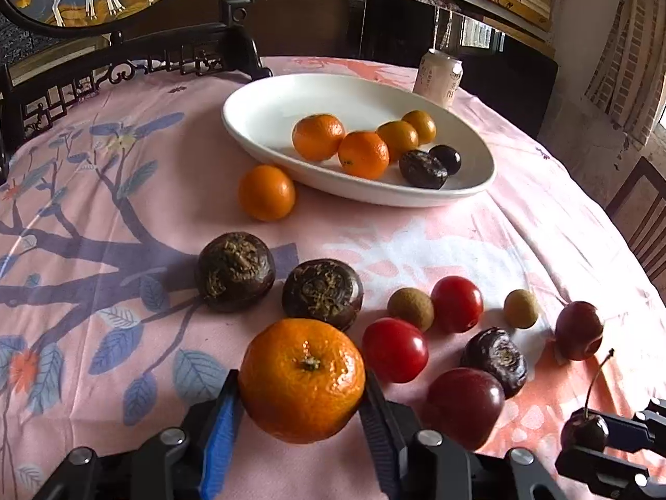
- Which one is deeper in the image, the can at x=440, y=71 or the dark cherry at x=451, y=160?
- The can.
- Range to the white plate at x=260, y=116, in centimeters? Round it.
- 27 centimeters.
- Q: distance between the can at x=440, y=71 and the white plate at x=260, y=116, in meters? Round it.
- 0.28 meters.
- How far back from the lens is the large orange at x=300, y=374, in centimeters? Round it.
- 10 centimeters.
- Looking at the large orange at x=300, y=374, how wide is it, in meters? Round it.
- 0.04 meters.
